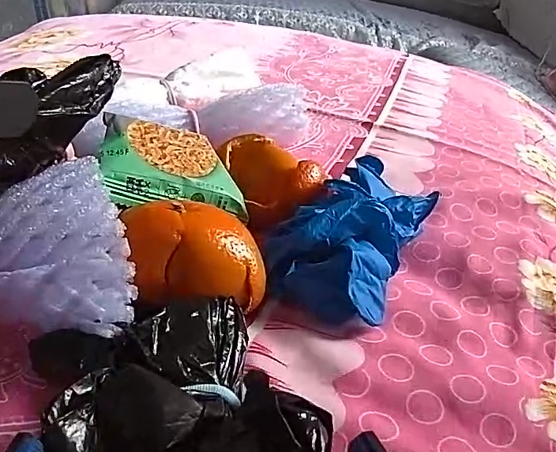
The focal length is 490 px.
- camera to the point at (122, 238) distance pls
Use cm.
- 16.3 centimeters
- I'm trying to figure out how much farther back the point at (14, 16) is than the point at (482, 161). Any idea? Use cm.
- 136.3 centimeters
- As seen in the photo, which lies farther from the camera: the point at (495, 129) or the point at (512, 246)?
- The point at (495, 129)
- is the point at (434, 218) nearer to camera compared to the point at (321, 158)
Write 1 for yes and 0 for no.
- 1
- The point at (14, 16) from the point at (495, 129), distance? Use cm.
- 198.3 centimeters
